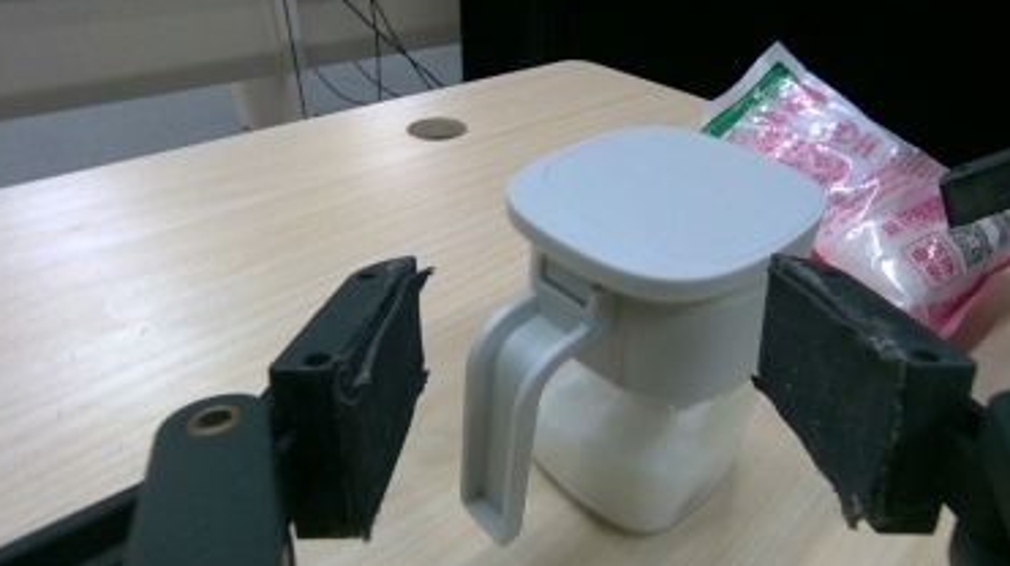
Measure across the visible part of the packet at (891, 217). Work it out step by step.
Actual span ~ 19.5 cm
Opposite edges: (721, 98), (985, 282)
Apparent span = sqrt((985 - 721)**2 + (282 - 98)**2) = 322 px
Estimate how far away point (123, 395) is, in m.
0.239
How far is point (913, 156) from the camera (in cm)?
34.1
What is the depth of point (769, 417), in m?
0.247
